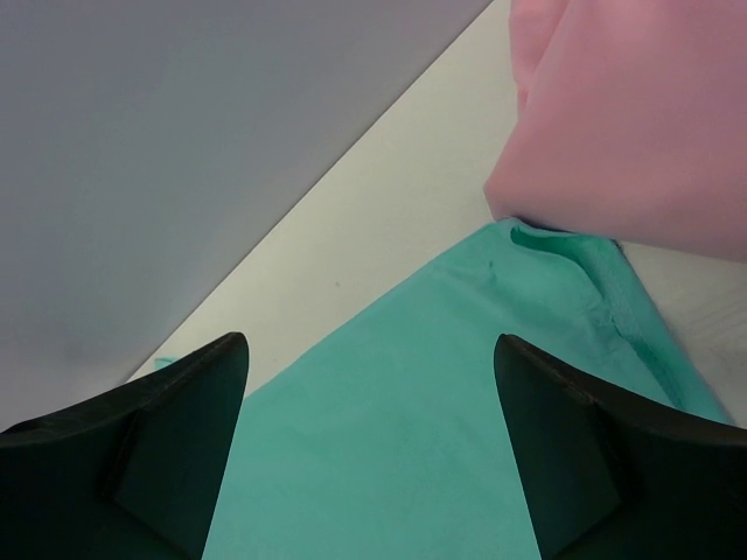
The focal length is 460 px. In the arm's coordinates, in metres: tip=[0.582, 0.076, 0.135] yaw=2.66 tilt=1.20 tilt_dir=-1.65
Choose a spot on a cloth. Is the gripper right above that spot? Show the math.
Cloth: at (371, 452)
Where the gripper would land: (535, 342)
Offset right in the picture ≈ -0.115 m
Offset up in the picture ≈ -0.069 m
Picture right, in the arm's axes = (cos(yaw), sin(yaw)) = (cos(2.66), sin(2.66)) = (-0.886, 0.463)
Picture up, in the arm's axes = (-sin(yaw), cos(yaw)) = (-0.463, -0.886)
Move = offset right * picture right + offset up * picture up = -0.115 * (-0.886, 0.463) + (-0.069) * (-0.463, -0.886) = (0.134, 0.008) m
Target = tip + move = (0.582, 0.076) + (0.134, 0.008) = (0.716, 0.084) m
Distance to move = sqrt(0.134^2 + 0.008^2) = 0.134 m
Lined up (within 0.02 m)? 0.134 >= 0.02, so no
